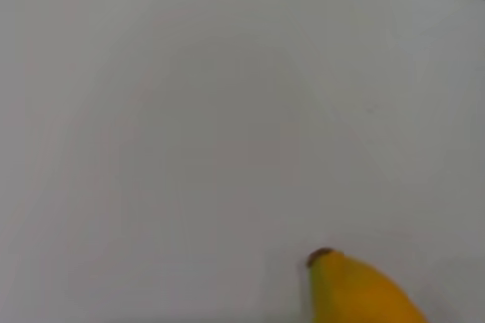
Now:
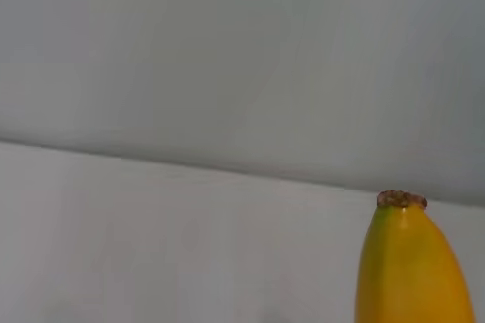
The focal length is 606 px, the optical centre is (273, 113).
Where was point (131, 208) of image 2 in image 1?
out of view
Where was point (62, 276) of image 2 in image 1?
[187, 20]
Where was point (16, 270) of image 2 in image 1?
[141, 6]
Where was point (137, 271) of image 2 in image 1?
[263, 31]
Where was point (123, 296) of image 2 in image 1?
[249, 49]
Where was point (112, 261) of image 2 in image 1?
[238, 18]
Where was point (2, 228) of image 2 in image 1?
out of view
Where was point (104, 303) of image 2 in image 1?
[230, 51]
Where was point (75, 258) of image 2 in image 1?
[200, 8]
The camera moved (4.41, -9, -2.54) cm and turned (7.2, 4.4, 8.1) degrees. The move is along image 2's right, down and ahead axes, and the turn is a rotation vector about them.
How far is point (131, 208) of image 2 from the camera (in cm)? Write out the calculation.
In image 1: out of view, so can't triangulate
Depth by eye ≈ 38.0 cm
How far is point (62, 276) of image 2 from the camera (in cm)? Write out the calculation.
In image 1: (187, 20)
Lens distortion: small
Corrected for the turn = (187, 20) rotated by (-7.2, -4.4, -8.1) degrees = (133, 112)
Shift in y = 112 - 276 = -164 px
Pixels from centre = 112 - 113 = -1 px
Depth = (focal length * move down - pixels from centre * move ahead) / shift = (606 * (-9) - (-1) * (-2.54)) / (-164) = (-5454 - 2.54) / (-164) = -5456.54 / (-164) = 33.3 cm
